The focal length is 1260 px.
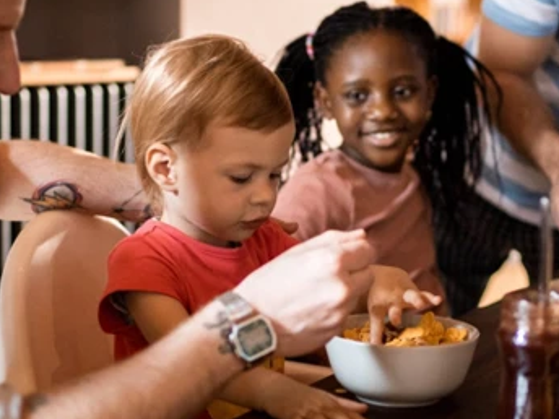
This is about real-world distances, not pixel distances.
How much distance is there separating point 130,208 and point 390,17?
0.76 m

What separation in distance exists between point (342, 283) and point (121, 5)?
2.98m

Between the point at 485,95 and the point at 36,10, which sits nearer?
the point at 485,95

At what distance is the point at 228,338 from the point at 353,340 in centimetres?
22

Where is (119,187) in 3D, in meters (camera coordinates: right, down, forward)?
(-0.22, -0.03, 1.70)

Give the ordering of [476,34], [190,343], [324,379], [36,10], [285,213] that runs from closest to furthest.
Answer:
[190,343] → [324,379] → [285,213] → [476,34] → [36,10]

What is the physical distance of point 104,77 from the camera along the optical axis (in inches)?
146

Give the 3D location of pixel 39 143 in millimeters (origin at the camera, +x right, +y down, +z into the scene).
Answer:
(-334, -92, 1762)

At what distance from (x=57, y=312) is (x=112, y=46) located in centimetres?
256

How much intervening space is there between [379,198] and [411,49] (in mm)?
272

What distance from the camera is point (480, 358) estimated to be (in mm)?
1490

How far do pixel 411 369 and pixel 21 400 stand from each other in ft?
1.31

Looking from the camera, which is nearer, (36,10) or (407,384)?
(407,384)

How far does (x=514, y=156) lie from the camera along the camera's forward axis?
255cm

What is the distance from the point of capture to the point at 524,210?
2581 millimetres

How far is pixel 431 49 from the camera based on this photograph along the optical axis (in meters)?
2.32

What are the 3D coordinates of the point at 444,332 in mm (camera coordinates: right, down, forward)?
(178, 132, 1348)

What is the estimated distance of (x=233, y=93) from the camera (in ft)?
5.27

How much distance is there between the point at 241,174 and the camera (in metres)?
1.62

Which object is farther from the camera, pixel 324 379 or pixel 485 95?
pixel 485 95

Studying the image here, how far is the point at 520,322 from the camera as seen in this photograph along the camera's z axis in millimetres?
1073

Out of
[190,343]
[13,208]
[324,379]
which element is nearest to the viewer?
[190,343]

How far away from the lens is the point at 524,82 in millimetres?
2397
